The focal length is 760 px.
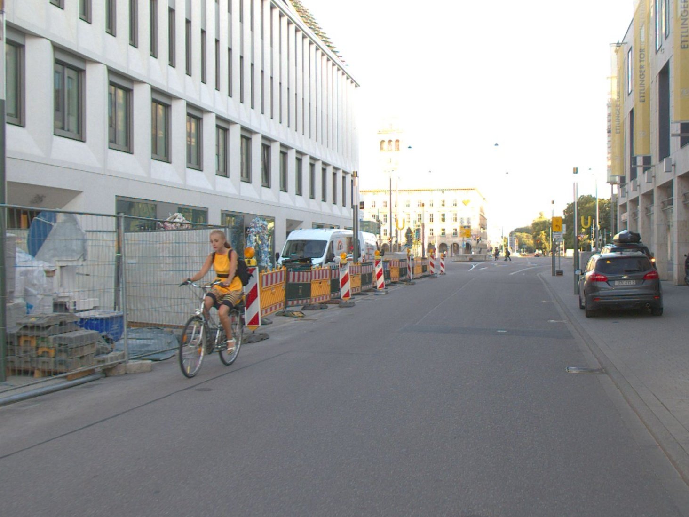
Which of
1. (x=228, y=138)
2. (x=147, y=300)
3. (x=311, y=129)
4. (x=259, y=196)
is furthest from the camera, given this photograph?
(x=311, y=129)

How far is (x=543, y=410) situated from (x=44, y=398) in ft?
17.4

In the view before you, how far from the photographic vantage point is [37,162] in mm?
18867

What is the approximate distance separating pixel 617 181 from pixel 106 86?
3796cm

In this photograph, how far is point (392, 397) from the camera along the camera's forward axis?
794 cm

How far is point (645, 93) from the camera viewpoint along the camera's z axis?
35.9 m

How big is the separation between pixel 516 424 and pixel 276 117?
3140 centimetres

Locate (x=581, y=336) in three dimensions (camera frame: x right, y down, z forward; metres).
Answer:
(4.51, 1.42, 14.32)

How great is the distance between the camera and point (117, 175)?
22.5 m

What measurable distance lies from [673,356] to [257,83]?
26552 mm

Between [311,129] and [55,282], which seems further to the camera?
[311,129]

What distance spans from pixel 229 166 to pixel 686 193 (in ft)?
61.4

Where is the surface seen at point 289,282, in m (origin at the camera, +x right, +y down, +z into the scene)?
(-1.38, 0.59, 19.15)

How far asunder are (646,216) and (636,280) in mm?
25113

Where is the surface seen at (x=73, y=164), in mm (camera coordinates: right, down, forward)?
(-7137, -2363, 20289)

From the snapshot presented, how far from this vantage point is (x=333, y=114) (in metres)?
47.7

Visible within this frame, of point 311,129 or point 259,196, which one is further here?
point 311,129

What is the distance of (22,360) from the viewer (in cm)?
960

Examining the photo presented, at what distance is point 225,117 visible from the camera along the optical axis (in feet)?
99.6

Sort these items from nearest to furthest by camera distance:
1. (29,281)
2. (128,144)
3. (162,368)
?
(162,368) < (29,281) < (128,144)

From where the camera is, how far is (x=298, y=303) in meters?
19.8

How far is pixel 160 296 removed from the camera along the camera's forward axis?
15.0m

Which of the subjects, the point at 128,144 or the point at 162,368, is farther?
the point at 128,144
